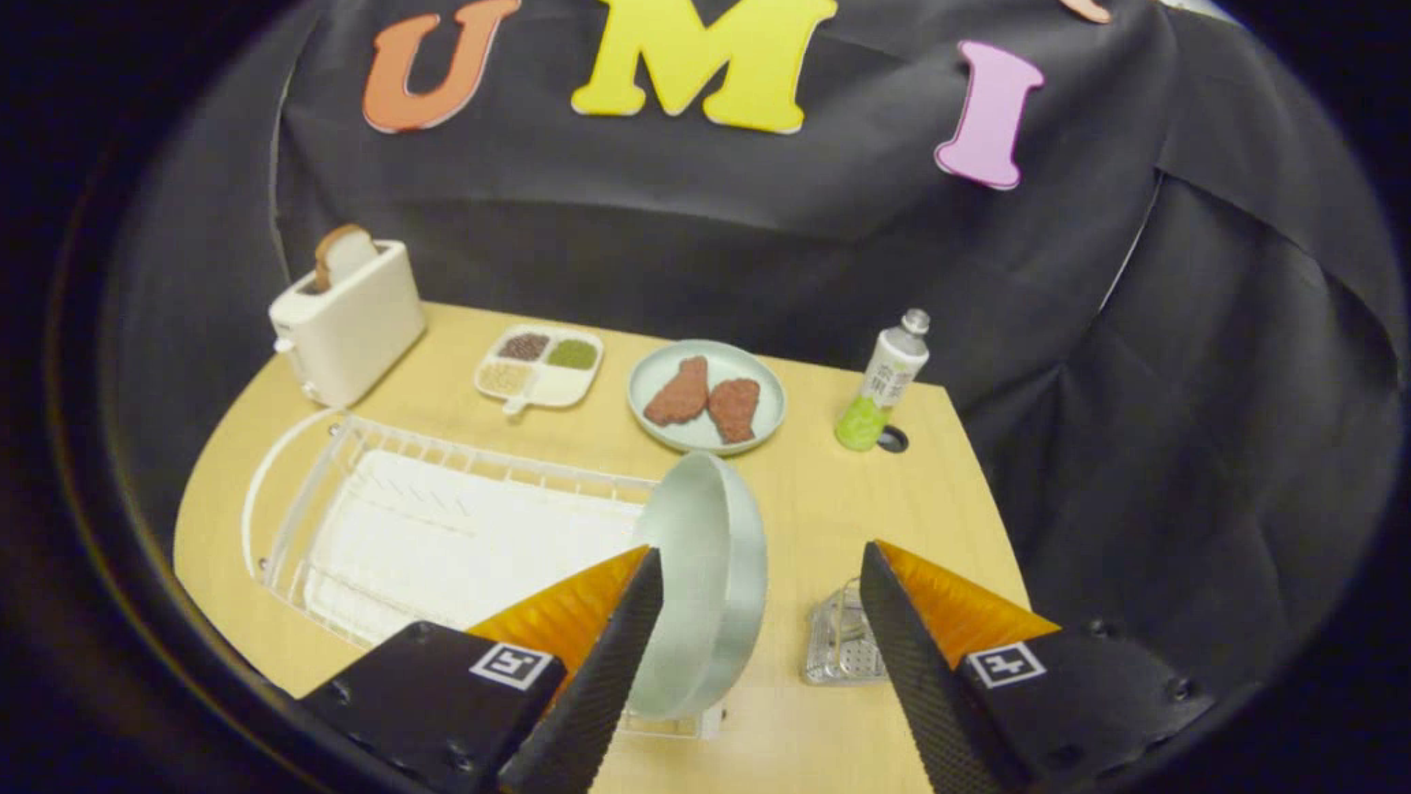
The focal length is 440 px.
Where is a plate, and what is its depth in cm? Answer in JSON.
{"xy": [689, 436], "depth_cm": 51.1}
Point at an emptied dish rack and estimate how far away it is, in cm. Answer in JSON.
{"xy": [433, 529], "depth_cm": 30.5}
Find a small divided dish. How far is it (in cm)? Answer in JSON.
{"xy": [537, 368], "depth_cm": 55.6}
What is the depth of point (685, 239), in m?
0.638
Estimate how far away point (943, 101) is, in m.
0.482
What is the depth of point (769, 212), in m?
0.613
